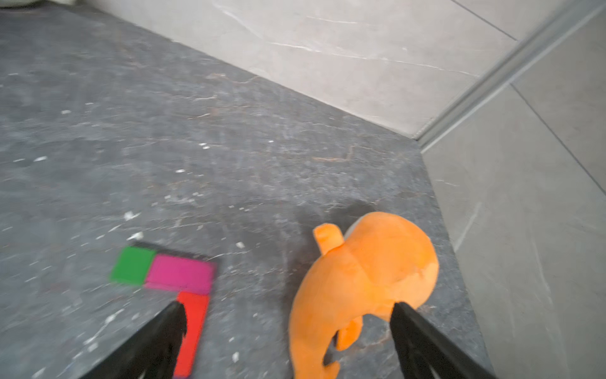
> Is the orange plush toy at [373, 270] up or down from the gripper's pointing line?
down
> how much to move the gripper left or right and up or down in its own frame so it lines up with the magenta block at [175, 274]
left by 12.2 cm, then down by 8.1 cm
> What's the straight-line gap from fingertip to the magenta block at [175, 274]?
17.5 cm
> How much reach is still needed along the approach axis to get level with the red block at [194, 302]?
7.6 cm
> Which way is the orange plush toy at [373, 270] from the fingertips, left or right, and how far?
right by 8.2 cm
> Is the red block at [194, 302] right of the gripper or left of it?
left
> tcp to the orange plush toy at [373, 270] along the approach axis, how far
10.2 cm
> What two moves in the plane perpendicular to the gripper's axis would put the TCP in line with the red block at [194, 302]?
left by 9.7 cm, then down by 9.5 cm
